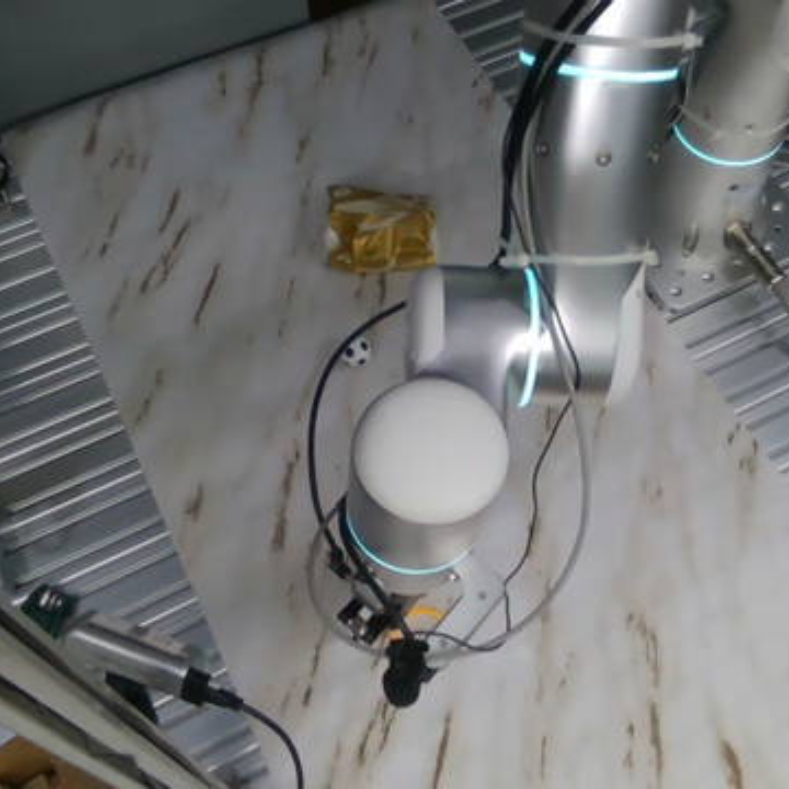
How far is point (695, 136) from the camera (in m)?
1.075
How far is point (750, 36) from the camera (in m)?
0.944
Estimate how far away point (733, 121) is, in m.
1.033
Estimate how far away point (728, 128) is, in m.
1.043
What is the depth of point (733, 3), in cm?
93.0
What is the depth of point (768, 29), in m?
0.922
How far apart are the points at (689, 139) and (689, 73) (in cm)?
7.3
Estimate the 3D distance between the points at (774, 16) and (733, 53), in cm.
7.4
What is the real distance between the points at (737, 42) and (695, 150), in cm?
14.7
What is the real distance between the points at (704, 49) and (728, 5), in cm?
7.0
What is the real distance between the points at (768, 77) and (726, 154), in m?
0.111
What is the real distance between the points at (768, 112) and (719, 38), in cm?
9.6
